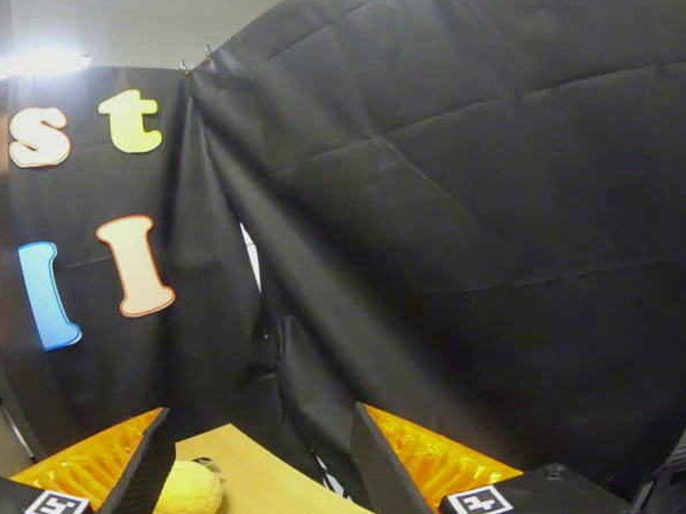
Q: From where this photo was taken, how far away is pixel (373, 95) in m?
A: About 0.714 m.
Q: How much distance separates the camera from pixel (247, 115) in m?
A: About 0.977 m.
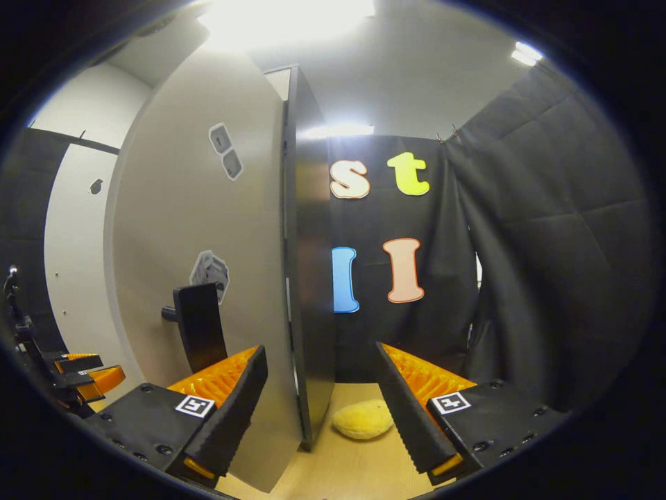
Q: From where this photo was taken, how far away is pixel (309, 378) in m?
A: About 0.325 m.
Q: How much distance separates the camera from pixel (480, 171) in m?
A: About 0.756 m.
